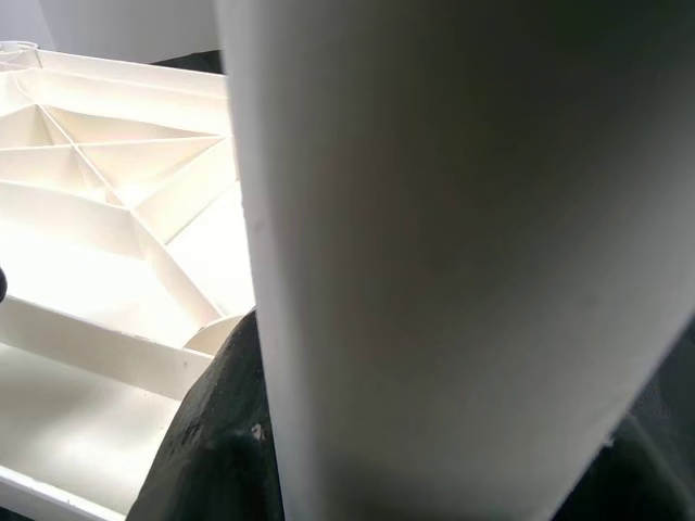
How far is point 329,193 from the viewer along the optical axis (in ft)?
0.158

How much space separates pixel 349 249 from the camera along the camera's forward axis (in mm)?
50

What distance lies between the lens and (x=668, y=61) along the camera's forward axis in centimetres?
3.9

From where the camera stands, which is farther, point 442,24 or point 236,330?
point 236,330

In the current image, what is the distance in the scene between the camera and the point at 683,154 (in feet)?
0.140

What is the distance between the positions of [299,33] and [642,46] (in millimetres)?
31

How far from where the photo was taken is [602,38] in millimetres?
38

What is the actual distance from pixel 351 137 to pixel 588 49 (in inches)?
0.89

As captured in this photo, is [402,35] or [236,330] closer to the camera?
[402,35]

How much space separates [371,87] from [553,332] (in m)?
0.035

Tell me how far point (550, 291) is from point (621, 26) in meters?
0.026

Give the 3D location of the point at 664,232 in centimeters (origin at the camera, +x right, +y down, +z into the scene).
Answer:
(3.4, -0.2, 4.7)

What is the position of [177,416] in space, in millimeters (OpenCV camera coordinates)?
(-25, 23, 63)

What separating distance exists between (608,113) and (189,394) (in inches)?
2.50

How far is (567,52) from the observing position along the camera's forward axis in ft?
0.127

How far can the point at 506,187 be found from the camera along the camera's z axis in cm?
4.4

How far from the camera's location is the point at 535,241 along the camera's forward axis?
0.046m

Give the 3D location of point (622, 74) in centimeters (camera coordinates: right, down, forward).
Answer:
(2.5, -1.6, 3.9)

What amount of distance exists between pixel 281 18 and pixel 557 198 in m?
0.033

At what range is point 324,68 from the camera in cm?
4.3

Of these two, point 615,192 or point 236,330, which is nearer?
point 615,192
